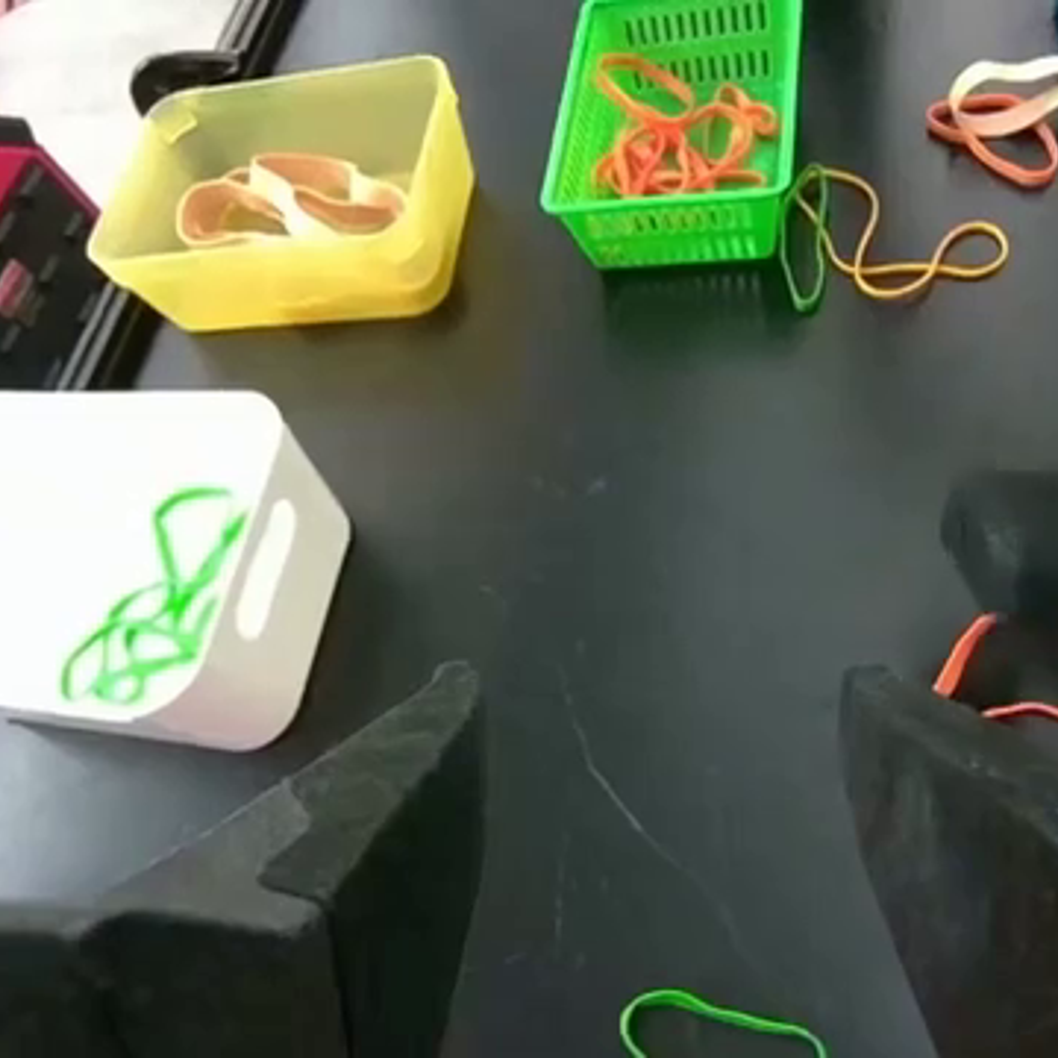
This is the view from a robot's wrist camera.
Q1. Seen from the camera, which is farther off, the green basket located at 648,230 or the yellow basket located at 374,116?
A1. yellow basket

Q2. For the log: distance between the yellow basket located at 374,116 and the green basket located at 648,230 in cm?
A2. 18.9

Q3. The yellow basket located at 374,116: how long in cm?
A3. 20.2

